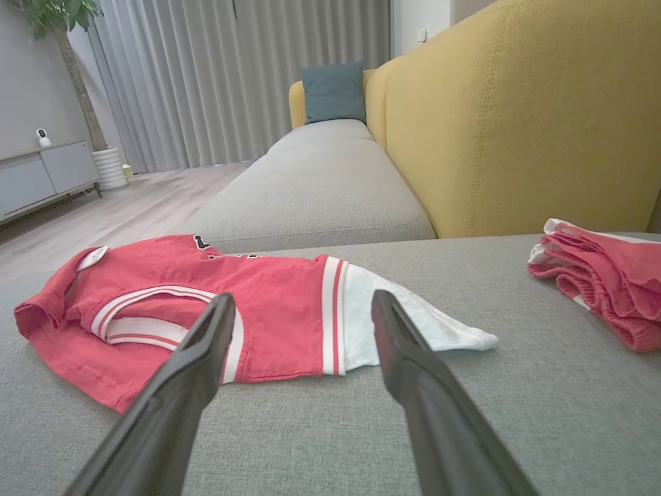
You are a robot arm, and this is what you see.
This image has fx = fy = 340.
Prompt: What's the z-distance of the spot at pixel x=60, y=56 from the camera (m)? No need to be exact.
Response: 3.0

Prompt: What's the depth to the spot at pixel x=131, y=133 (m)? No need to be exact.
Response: 3.8

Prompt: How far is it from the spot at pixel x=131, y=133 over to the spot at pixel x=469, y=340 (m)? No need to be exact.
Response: 4.4

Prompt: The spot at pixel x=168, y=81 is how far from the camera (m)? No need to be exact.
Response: 3.5

